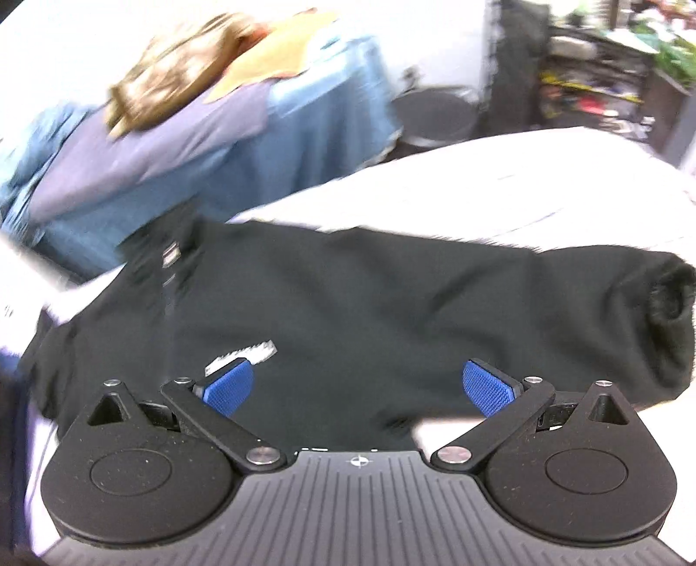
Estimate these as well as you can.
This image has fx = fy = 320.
the spot at pixel (328, 80) range from camera: 54.4 cm
the spot at pixel (463, 25) range from camera: 82.8 cm
the spot at pixel (491, 78) range from camera: 93.7 cm
the spot at pixel (266, 284) range from camera: 33.0 cm
the spot at pixel (445, 510) range from camera: 4.1 cm
the spot at pixel (410, 311) range from camera: 27.4 cm
lens-to-spot at pixel (498, 239) distance: 32.0 cm
